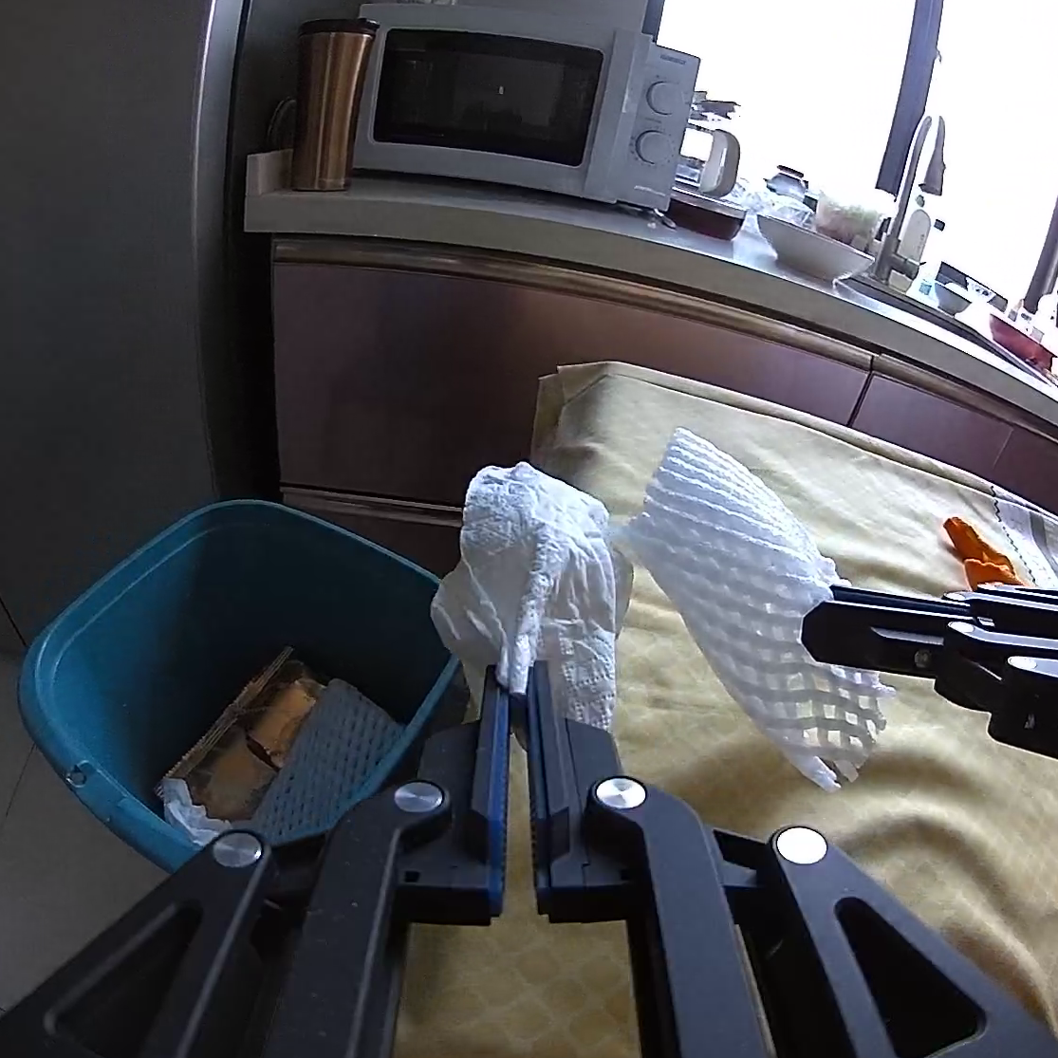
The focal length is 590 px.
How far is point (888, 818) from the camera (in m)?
0.17
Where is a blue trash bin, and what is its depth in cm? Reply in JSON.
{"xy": [128, 612], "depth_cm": 27.6}
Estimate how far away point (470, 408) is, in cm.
66.5
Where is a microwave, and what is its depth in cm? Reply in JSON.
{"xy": [508, 100], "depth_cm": 59.1}
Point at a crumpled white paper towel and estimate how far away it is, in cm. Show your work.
Pixel: (536, 574)
Edge pixels: (454, 568), (621, 610)
Size in the image = sqrt((621 - 454)^2 + (610 - 568)^2) = 172 px
Actual size ≈ 4.2 cm
Depth = focal length * actual size / size in the image = 590 * 4.2 / 172 = 14.4 cm
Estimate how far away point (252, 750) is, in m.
0.33
